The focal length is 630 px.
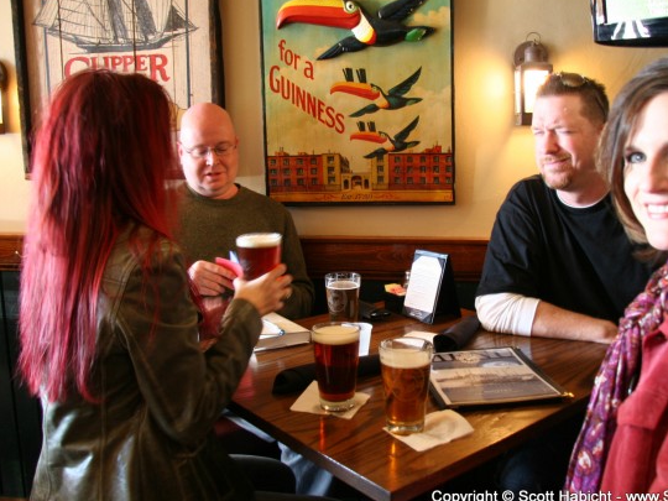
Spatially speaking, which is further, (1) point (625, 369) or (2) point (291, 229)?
(2) point (291, 229)

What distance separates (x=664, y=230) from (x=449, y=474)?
0.53 metres

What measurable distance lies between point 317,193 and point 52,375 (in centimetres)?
168

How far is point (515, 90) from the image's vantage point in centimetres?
241

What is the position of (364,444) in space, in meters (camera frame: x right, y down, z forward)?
(0.06, 0.35, 1.14)

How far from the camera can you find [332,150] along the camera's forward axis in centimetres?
263

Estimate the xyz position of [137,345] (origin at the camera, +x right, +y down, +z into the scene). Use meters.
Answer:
(-0.33, 0.16, 1.09)

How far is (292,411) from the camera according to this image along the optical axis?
4.29 ft

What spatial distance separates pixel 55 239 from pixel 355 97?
1.66m

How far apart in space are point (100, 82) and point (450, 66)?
1.63m

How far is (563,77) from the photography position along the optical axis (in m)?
1.86

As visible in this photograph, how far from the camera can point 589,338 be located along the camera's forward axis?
1.66m

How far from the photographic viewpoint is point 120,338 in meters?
1.10

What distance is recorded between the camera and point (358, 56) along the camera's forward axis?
8.32ft

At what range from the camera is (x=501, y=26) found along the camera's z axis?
96.0 inches

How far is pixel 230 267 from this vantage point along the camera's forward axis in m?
2.03

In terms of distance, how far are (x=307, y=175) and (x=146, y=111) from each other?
5.00 ft

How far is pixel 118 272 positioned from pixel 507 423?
2.52 feet

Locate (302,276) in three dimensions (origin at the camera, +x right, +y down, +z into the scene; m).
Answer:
(-0.12, 0.10, 2.54)

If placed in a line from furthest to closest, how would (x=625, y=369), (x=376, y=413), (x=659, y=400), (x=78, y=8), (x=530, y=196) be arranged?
(x=78, y=8) → (x=530, y=196) → (x=376, y=413) → (x=625, y=369) → (x=659, y=400)

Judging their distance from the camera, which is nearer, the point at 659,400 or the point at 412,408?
the point at 659,400

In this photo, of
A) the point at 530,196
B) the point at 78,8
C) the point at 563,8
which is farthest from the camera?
the point at 78,8

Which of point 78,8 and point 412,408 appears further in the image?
point 78,8
